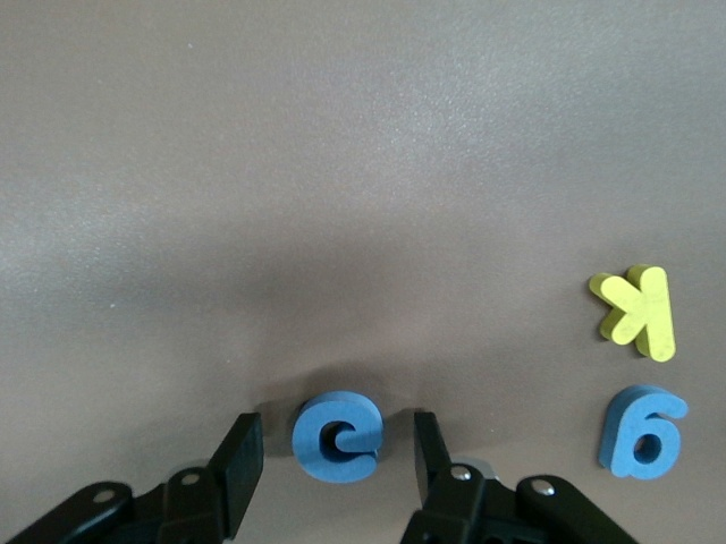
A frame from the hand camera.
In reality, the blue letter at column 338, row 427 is 31 millimeters wide.
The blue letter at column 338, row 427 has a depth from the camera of 156 millimeters.
